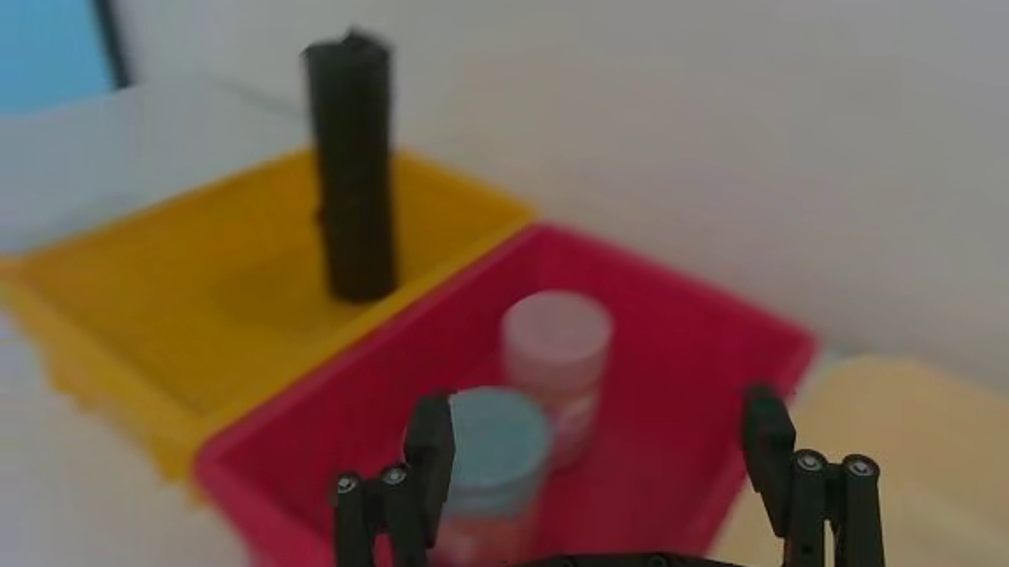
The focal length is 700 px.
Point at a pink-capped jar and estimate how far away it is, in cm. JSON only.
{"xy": [557, 333], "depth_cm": 32.4}
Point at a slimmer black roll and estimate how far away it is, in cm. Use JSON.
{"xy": [349, 69], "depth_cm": 36.8}
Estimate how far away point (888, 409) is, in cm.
35.0
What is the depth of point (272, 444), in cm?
28.8
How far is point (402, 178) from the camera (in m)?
0.49
